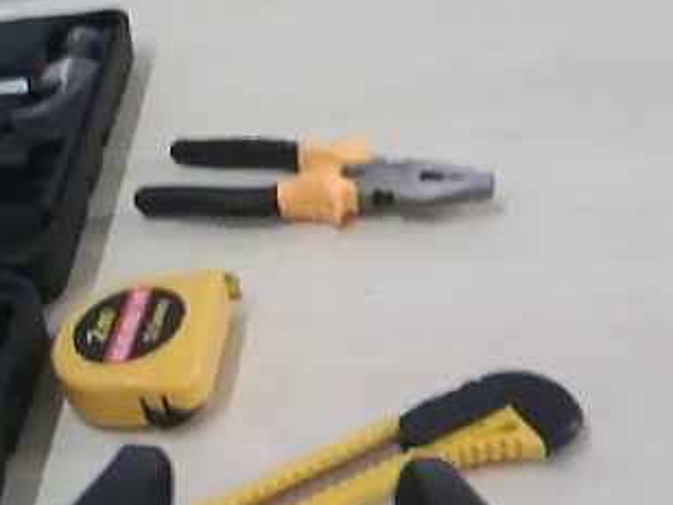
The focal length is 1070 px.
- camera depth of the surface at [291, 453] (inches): 13.5
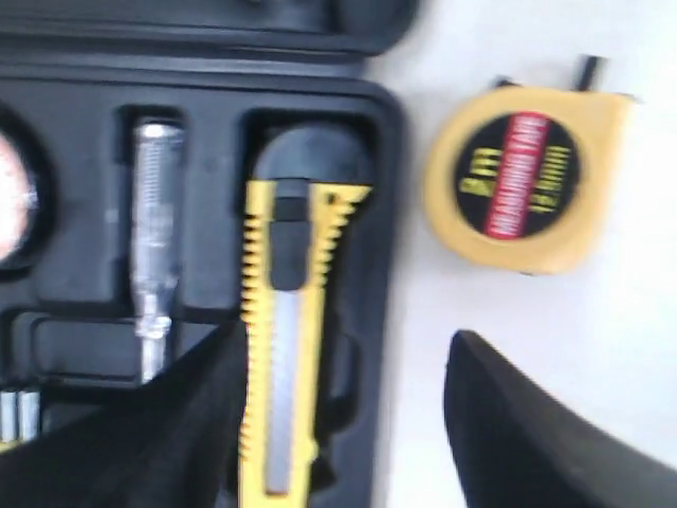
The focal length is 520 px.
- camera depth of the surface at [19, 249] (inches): 6.8
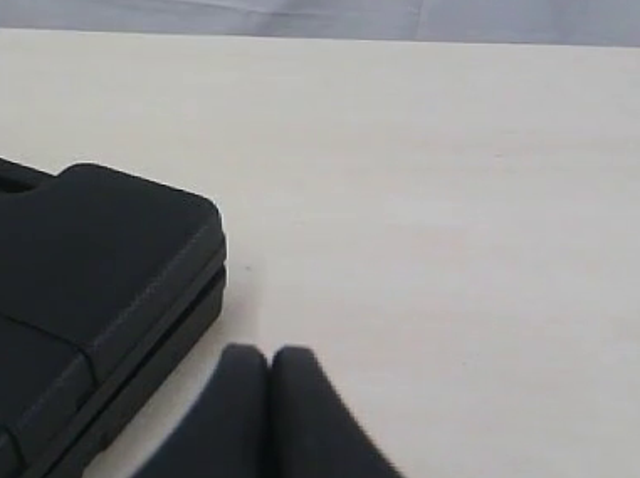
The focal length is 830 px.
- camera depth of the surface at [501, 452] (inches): 13.4
